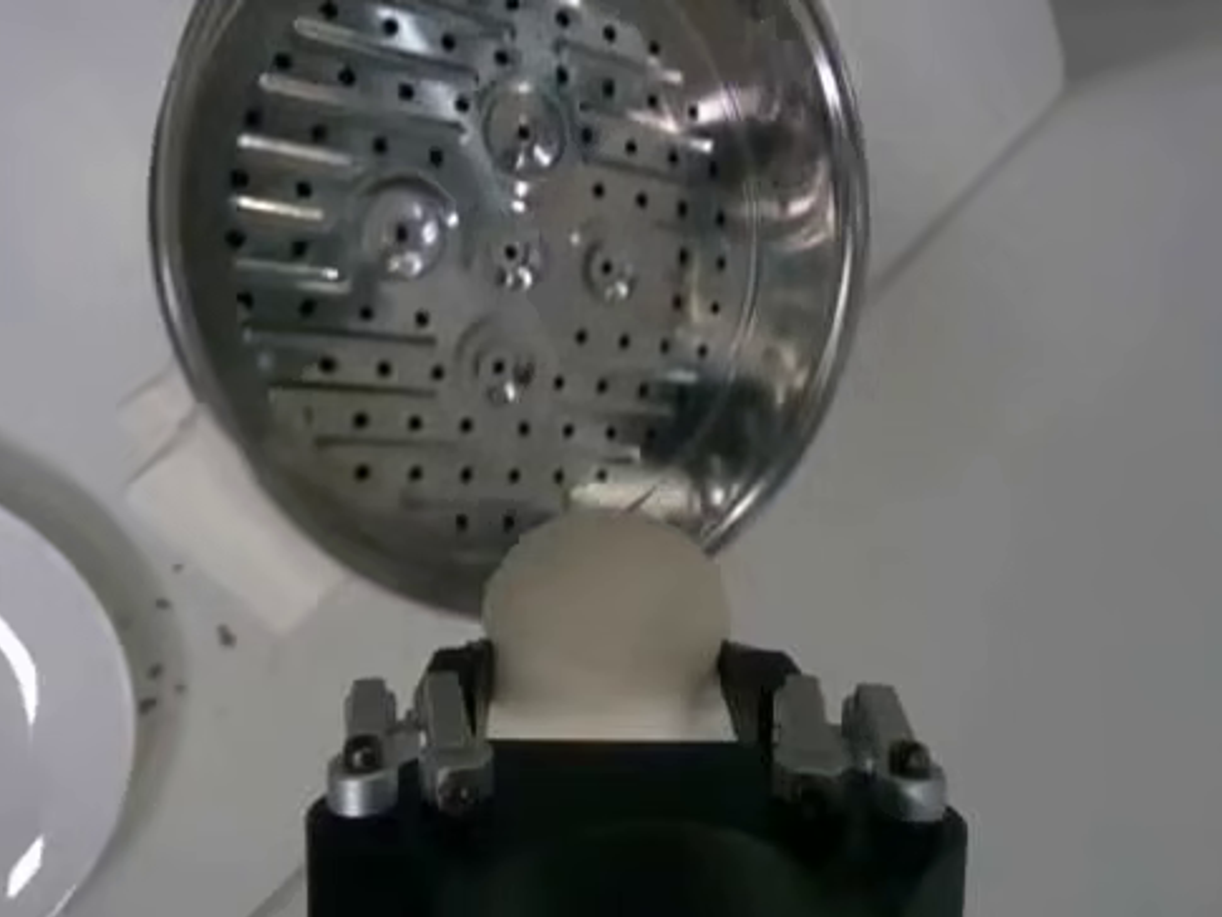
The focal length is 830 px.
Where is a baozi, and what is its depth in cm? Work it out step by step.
Pixel: (603, 620)
Opposite edges: (485, 626), (729, 626)
Apparent span = 729 - 485 = 244 px
True span ≈ 7.0 cm
Distance = focal length · true span / apparent span = 830 · 7.0 / 244 = 23.8 cm
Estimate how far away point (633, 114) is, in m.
0.385
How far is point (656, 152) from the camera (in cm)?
39.4
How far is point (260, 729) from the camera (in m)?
0.506
